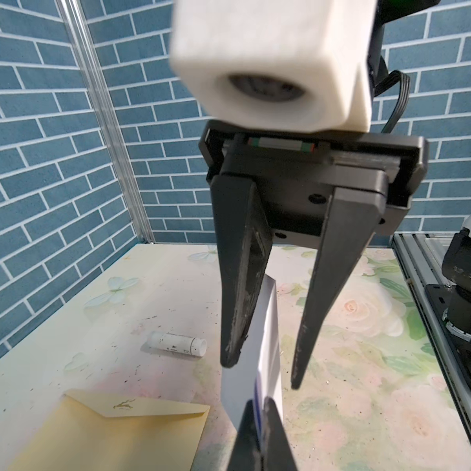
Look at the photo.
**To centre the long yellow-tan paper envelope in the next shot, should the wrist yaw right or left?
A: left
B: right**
A

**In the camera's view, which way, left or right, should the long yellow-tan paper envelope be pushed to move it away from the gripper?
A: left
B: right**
A

